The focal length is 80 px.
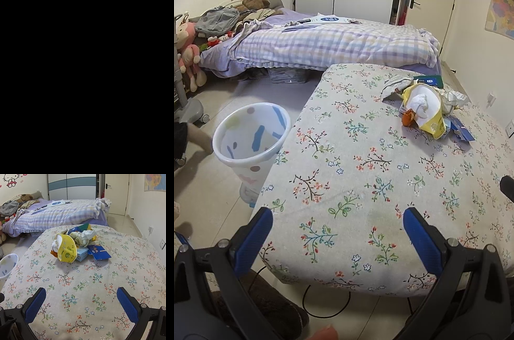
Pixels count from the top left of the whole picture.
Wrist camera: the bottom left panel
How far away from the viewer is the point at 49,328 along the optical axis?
138mm

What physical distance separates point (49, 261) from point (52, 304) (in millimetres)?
172

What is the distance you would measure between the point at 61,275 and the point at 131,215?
2476mm

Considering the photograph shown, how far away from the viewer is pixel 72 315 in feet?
0.562

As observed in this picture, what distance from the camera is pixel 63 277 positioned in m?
0.261

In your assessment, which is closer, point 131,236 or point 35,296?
point 35,296

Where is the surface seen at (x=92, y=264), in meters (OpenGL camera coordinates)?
(0.036, -0.028, -0.300)

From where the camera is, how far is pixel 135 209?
1.599 meters

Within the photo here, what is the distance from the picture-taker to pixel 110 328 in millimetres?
143

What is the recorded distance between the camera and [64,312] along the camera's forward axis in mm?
178

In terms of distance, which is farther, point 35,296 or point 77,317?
point 77,317

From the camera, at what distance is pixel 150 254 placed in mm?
338

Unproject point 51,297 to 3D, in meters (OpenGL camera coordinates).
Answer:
(-0.088, -0.112, -0.208)

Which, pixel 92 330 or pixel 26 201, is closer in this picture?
pixel 92 330

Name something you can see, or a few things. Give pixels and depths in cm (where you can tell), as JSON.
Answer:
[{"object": "floral cloth", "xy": [95, 284], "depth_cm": 24.2}, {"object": "checked quilt", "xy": [61, 215], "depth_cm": 60.2}, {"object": "wall", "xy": [163, 222]}, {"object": "yellow paper bowl", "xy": [67, 249], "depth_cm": 26.0}]

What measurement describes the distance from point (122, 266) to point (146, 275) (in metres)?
0.111

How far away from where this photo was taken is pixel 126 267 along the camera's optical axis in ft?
0.969

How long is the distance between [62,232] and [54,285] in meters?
0.213
